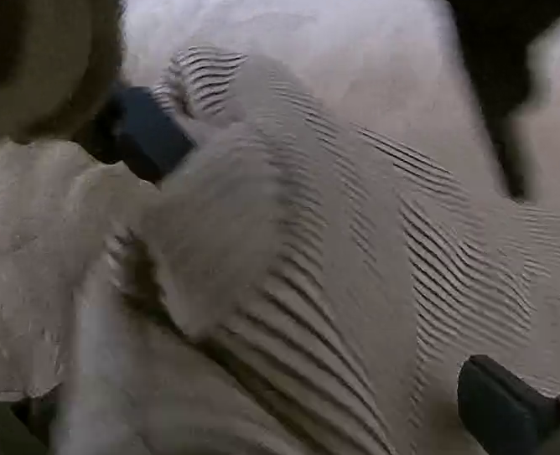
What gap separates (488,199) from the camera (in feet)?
0.941

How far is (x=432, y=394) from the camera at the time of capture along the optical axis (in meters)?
0.186

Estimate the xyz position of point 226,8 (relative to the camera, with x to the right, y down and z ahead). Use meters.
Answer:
(-0.030, -0.121, 0.335)

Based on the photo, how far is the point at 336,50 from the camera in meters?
0.339

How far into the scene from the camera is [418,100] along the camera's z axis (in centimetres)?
32.7

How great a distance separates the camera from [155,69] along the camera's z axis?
11.04 inches

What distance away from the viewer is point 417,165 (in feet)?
0.938

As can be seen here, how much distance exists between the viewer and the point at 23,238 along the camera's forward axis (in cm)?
20.5

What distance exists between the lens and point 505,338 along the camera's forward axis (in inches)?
9.04

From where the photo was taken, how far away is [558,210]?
29.9 centimetres
